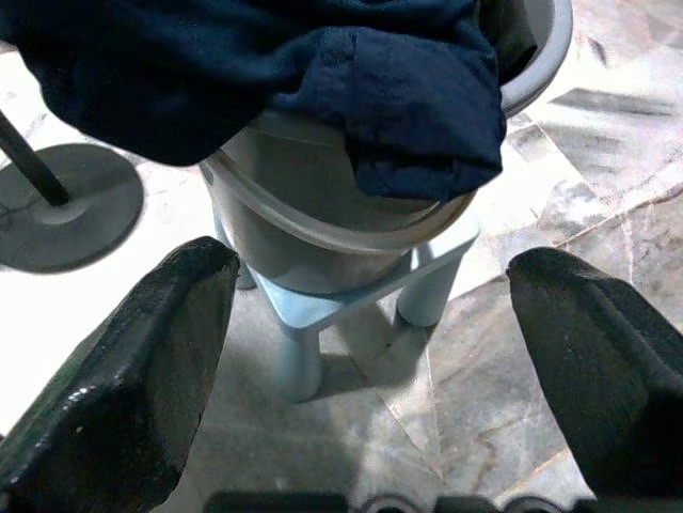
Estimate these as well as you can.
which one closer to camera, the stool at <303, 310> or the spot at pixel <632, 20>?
The stool at <303, 310>.
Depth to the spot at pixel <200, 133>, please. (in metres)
0.199 metres.
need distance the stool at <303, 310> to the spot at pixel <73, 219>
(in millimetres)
566 millimetres.
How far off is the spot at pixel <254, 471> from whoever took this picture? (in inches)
25.1 inches.
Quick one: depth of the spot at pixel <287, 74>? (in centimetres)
18.6 centimetres.
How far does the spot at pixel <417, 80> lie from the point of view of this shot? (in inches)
6.8 inches.
